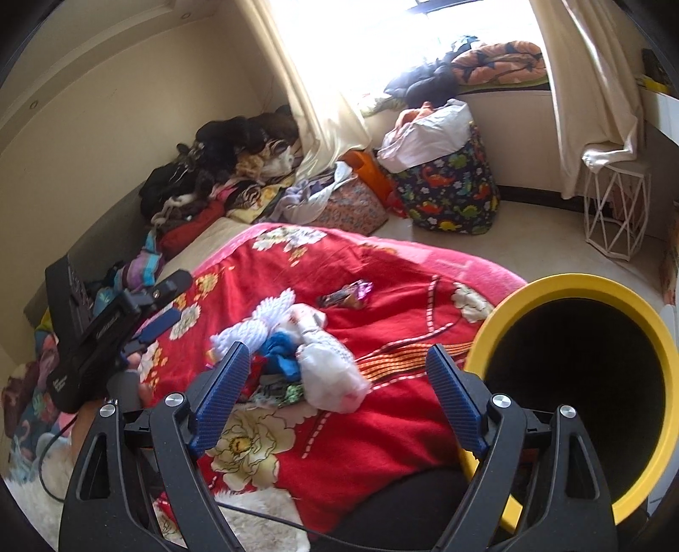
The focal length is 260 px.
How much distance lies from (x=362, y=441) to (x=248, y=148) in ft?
5.77

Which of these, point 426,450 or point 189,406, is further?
point 426,450

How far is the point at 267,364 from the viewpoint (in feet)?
0.89

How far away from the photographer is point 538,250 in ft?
2.92

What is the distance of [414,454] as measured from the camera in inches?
7.54

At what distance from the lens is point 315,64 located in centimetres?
130.0

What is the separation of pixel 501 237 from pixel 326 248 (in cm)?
100.3

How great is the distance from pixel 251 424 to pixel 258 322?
0.12 metres

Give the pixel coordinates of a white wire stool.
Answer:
[615, 208]

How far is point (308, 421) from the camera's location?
0.753ft

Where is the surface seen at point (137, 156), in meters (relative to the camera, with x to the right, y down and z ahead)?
(-1.815, -1.108, 1.630)

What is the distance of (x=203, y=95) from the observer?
1834mm

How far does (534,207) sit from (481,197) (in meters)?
0.40

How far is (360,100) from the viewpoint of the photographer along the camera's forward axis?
1.49m

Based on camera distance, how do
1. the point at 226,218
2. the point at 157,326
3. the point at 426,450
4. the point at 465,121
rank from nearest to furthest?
1. the point at 426,450
2. the point at 157,326
3. the point at 465,121
4. the point at 226,218

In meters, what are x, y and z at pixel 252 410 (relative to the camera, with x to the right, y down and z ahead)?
(-0.094, 0.145, 0.249)

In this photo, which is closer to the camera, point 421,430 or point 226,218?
point 421,430

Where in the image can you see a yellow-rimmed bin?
[573,293]

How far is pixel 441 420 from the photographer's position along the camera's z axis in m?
0.21
